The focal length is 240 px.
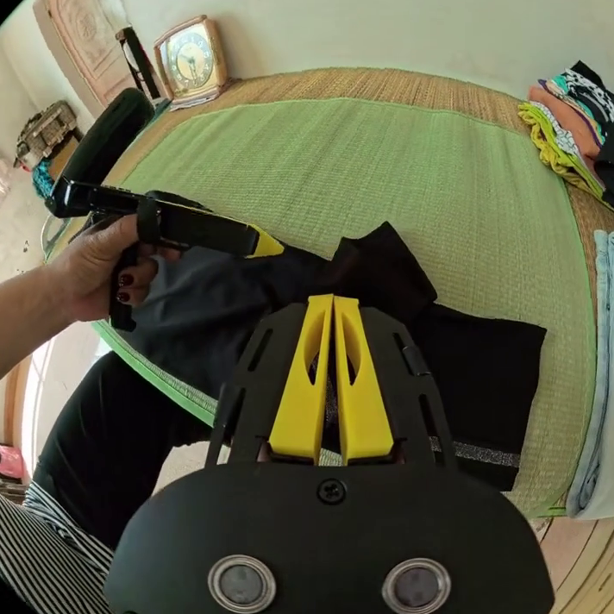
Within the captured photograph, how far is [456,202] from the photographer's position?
239mm

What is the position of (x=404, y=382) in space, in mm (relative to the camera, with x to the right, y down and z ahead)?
(32, 25, 73)

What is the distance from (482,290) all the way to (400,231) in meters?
0.107

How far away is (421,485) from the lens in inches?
1.66

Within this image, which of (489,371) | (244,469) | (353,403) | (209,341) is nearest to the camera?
(244,469)

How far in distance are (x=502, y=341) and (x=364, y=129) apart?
37.8 centimetres

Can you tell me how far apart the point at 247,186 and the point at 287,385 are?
0.347 metres

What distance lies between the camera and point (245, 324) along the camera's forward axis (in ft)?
0.753

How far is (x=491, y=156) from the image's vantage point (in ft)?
0.841

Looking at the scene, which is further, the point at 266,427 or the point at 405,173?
the point at 405,173

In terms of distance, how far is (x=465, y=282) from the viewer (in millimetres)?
202

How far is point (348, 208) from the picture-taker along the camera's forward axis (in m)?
0.273

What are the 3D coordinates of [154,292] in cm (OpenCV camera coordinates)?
(-18.7, -1.7, 26.5)

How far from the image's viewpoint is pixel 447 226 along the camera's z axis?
23.1 centimetres

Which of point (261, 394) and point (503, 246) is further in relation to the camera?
point (503, 246)

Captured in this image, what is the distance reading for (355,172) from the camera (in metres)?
0.295

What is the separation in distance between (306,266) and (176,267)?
16.8 centimetres

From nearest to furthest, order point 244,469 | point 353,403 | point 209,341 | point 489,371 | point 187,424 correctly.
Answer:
point 244,469, point 353,403, point 489,371, point 209,341, point 187,424

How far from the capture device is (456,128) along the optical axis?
29.2cm

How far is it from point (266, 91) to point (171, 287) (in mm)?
591

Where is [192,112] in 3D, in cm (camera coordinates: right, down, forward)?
(-37.4, -60.0, 56.7)

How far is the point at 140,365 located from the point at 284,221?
0.808 feet

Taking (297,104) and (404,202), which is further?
(297,104)
